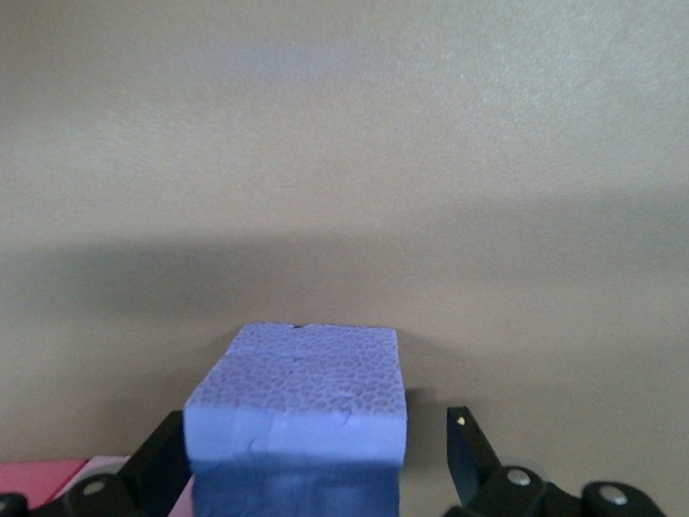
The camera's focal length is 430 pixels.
the blue block at (298, 411) z distance from camera (cm): 10.8
the surface at (643, 191) z distance from camera (cm): 14.4
the surface at (671, 381) z distance from camera (cm): 15.7
the surface at (479, 199) z distance from camera (cm): 14.8
the surface at (430, 112) z distance from camera (cm): 14.3
the surface at (292, 270) z distance from camera (cm): 15.7
lens-to-surface at (132, 335) distance (cm): 16.7
